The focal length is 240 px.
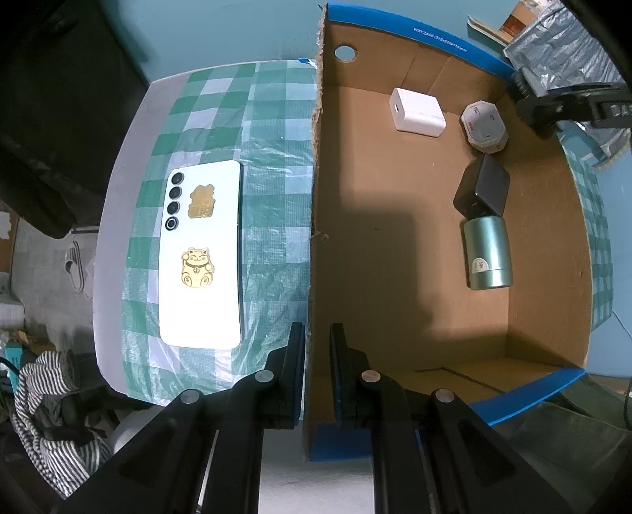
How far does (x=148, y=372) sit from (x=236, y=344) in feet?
0.324

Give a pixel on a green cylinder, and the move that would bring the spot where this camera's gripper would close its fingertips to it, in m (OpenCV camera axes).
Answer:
(488,253), offset (0.150, -0.045, 0.039)

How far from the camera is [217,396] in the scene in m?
0.072

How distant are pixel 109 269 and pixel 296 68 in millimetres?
308

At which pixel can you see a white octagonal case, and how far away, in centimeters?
(484, 125), 19.1 centimeters

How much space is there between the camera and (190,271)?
181 millimetres

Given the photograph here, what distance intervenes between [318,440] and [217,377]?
12.1 centimetres

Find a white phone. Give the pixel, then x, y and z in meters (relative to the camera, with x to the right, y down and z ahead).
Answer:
[202,253], at (-0.092, -0.010, 0.183)

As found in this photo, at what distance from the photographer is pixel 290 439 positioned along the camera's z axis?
170 mm

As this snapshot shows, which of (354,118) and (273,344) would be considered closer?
(273,344)

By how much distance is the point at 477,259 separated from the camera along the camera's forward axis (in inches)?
6.97

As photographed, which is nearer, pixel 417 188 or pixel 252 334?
pixel 252 334

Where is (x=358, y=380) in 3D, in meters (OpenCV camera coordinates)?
(0.015, 0.040, 0.077)

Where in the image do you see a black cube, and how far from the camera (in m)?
(484, 190), 0.173 m

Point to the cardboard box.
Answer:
[318,198]

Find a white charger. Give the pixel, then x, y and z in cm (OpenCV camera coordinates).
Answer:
[417, 113], at (10.3, -15.2, 19.2)

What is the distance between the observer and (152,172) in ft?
0.639

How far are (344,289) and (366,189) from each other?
0.293 ft

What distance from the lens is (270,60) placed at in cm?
22.4

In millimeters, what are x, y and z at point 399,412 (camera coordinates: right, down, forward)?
(25, 44, 59)

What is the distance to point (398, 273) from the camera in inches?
7.64

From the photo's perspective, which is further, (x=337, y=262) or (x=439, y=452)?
(x=337, y=262)

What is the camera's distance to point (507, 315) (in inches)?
7.71
